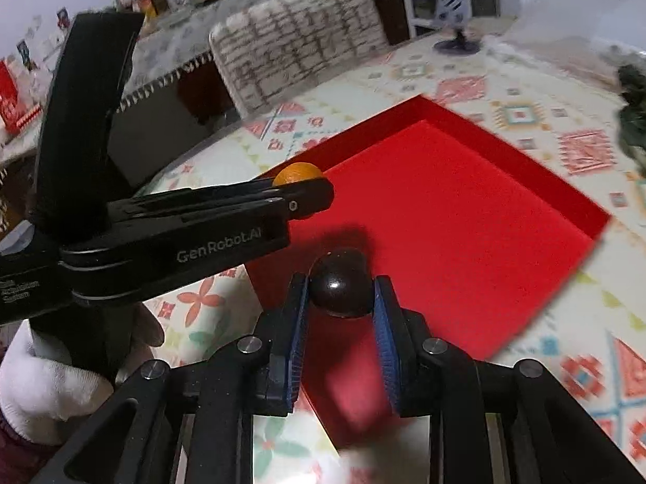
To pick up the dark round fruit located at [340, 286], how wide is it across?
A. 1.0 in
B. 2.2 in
A. 1.0 in
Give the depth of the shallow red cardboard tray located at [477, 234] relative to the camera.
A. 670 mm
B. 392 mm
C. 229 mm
C. 229 mm
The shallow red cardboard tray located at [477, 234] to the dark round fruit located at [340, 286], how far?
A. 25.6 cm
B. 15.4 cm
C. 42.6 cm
B. 15.4 cm
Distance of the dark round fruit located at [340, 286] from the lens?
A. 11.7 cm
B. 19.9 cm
A. 11.7 cm
